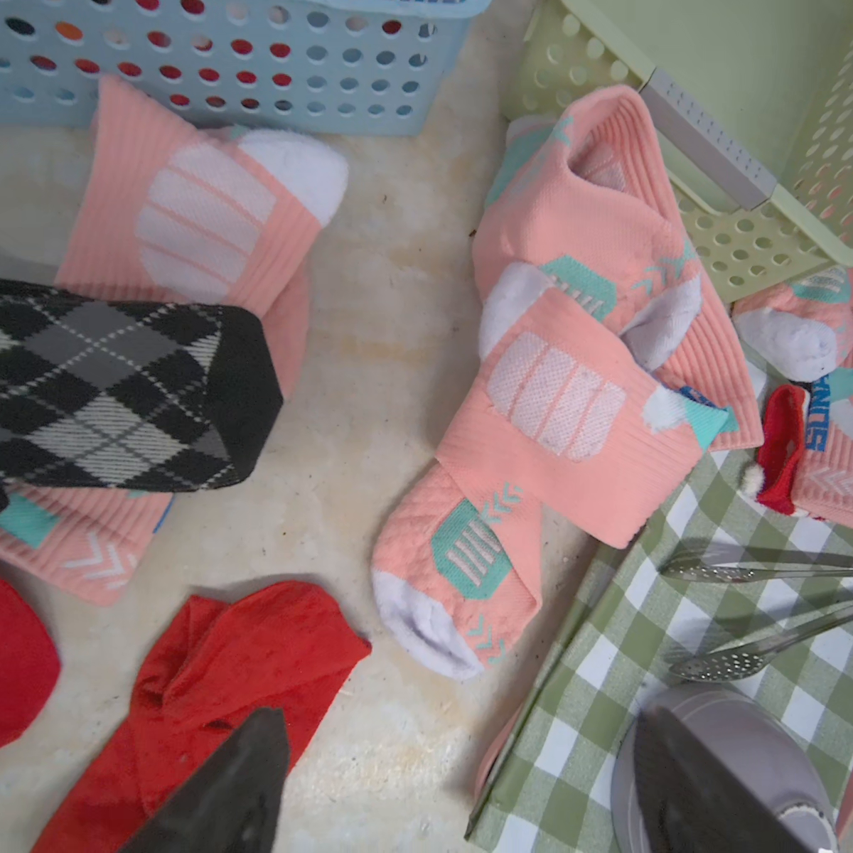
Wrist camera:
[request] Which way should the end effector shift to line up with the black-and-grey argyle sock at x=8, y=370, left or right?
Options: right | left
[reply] left
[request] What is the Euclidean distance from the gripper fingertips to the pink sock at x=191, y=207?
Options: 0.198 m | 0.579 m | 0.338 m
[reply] 0.198 m
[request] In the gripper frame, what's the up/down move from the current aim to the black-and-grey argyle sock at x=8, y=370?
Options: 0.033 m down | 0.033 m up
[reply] 0.033 m up
